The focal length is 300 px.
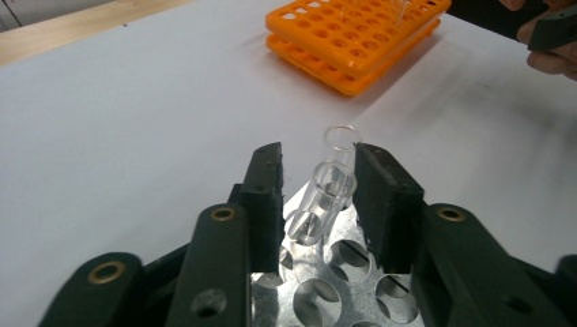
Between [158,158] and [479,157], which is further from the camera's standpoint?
[479,157]

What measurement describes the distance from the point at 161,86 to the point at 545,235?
0.360 meters

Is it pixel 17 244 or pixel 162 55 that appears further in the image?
pixel 162 55

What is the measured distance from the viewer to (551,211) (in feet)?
0.816

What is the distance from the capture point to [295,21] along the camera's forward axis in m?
0.303

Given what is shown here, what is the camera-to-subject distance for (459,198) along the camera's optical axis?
24.7 cm

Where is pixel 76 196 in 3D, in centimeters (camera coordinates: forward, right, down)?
(20.8, -15.0, 2.3)

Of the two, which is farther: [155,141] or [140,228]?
[155,141]

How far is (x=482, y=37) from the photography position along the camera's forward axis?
17.19 inches

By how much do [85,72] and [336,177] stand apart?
30.5cm

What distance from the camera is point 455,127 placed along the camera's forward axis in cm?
30.3

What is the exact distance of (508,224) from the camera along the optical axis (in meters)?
0.236

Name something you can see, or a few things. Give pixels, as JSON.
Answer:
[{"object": "clear tube", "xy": [331, 187]}]

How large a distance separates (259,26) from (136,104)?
195 mm

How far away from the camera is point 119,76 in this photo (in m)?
0.293

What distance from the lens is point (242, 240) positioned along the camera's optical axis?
66 mm

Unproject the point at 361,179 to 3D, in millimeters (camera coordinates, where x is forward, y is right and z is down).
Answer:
(103, 25, 5)
